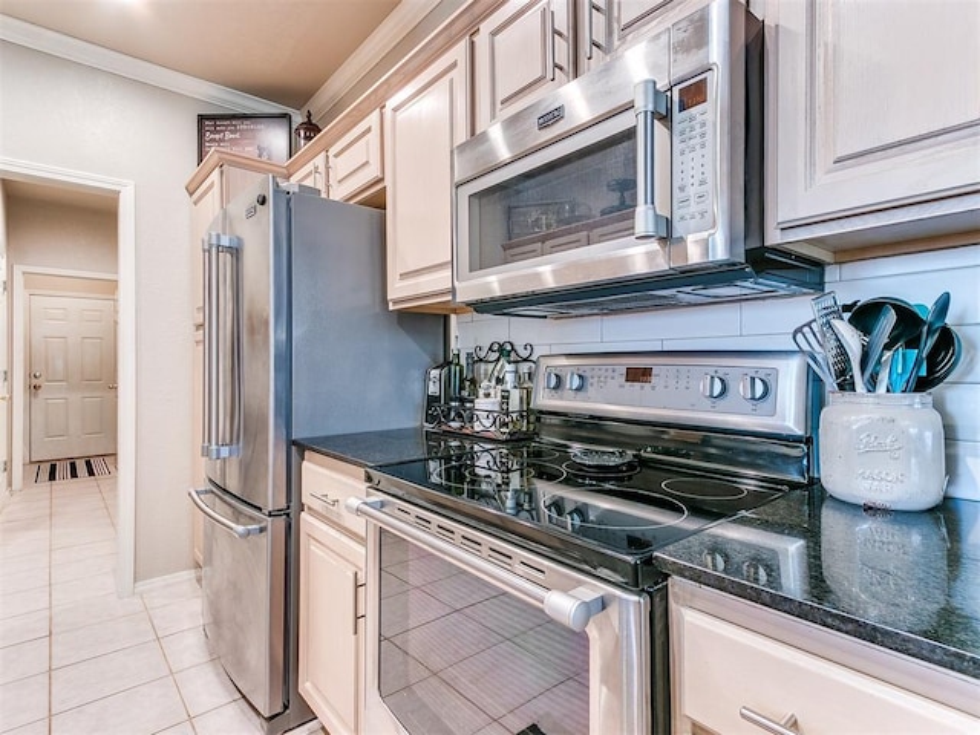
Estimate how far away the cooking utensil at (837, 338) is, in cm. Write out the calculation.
Endpoints: (826, 292), (855, 390)
Physical size ≈ 19.0 cm
Size in pixels = sqrt((855 - 826)^2 + (390 - 292)^2) = 102 px
Focal length ≈ 520 px
Distance from the camera = focal length * physical size / size in pixels = 520 * 19.0 / 102 = 96.9 cm
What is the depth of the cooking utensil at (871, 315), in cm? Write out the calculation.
Endpoints: (847, 320), (924, 320)
Physical size ≈ 14.1 cm
Size in pixels = 924 - 847 = 77 px
Distance from the camera = focal length * physical size / size in pixels = 520 * 14.1 / 77 = 95.2 cm
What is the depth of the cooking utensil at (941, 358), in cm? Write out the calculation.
Endpoints: (953, 327), (920, 392)
Physical size ≈ 12.7 cm
Size in pixels = sqrt((953 - 920)^2 + (392 - 327)^2) = 73 px
Distance from the camera = focal length * physical size / size in pixels = 520 * 12.7 / 73 = 90.5 cm
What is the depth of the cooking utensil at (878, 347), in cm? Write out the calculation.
Endpoints: (885, 304), (866, 389)
Physical size ≈ 15.4 cm
Size in pixels = sqrt((885 - 866)^2 + (389 - 304)^2) = 87 px
Distance from the camera = focal length * physical size / size in pixels = 520 * 15.4 / 87 = 92.0 cm
